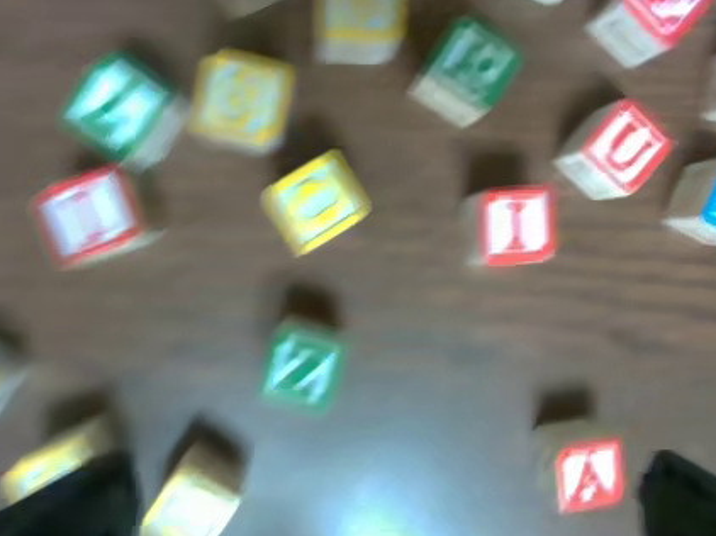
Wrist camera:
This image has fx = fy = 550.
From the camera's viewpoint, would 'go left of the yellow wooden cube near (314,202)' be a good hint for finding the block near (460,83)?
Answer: no
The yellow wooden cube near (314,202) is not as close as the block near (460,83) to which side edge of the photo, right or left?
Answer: right
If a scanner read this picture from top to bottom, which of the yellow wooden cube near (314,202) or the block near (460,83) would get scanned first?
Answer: the block
